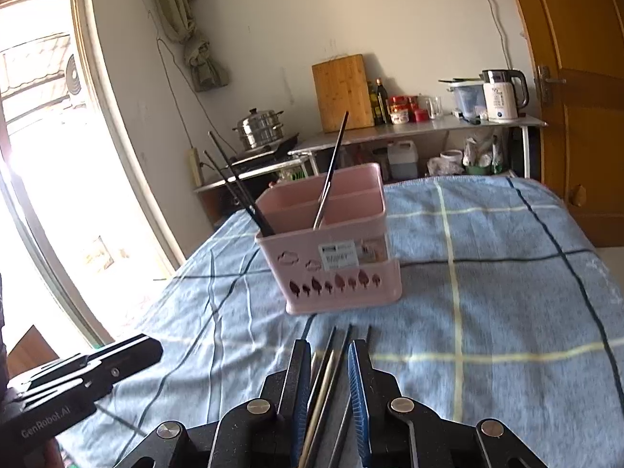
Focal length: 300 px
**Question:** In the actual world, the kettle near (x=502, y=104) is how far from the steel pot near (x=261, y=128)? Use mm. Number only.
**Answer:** 1191

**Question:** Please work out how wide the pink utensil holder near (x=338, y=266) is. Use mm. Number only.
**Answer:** 137

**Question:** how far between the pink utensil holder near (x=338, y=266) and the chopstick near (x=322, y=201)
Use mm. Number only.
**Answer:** 74

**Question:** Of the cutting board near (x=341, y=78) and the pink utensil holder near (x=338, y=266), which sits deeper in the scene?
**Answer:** cutting board

